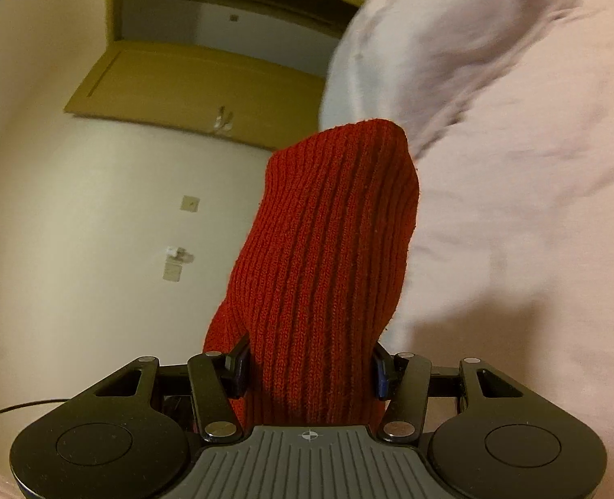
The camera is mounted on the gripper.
Operator: Tell me how far into the scene point (x=120, y=158) sits, measured from the camera. I need it in m.
Robot: About 1.4 meters.
Operator: Measure point (x=213, y=42) to point (x=120, y=158), straight line. I need it in m.
Robot: About 1.7 meters.
Operator: does the camera sit more than 0.3 meters from point (x=390, y=337)
Robot: Yes.
